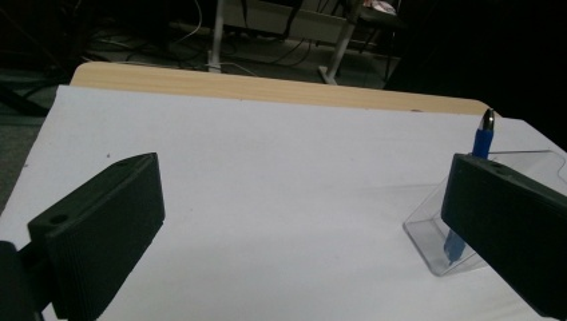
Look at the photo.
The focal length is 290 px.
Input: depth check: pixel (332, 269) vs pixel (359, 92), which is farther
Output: Pixel (359, 92).
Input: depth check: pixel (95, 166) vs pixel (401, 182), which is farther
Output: Pixel (401, 182).
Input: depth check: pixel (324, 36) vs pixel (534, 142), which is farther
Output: Pixel (324, 36).
